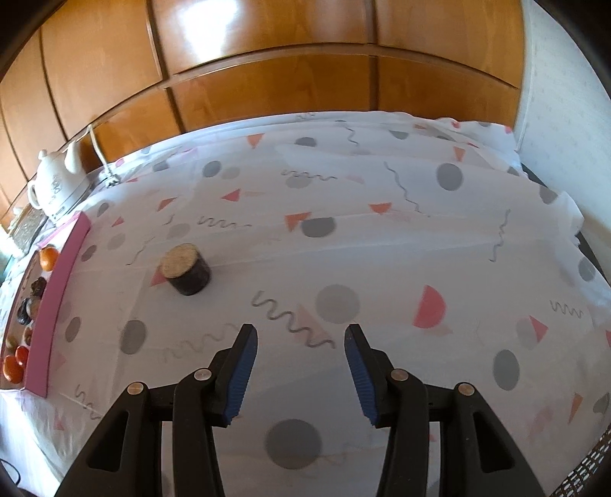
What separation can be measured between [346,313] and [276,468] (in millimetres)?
108

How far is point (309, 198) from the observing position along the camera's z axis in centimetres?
23.8

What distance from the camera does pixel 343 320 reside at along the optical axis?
0.491ft

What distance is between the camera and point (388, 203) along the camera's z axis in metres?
0.222

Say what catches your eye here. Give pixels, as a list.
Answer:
- tray (56, 301)

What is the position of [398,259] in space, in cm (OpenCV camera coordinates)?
(7.8, -0.5, 17.5)

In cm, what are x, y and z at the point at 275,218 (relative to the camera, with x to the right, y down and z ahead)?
(-2.3, -4.7, 22.2)

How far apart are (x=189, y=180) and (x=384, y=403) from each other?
343mm

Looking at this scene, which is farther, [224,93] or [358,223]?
[224,93]

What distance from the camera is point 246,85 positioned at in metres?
0.325

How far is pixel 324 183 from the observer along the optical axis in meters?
0.255

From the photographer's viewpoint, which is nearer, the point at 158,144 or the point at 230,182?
the point at 230,182

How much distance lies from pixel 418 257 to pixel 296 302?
4.13 inches

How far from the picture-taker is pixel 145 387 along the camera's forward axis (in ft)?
0.207

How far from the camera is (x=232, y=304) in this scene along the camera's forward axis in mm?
166

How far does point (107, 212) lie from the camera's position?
11.15 inches

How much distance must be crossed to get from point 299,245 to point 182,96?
0.410m

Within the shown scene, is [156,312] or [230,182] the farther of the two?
[230,182]
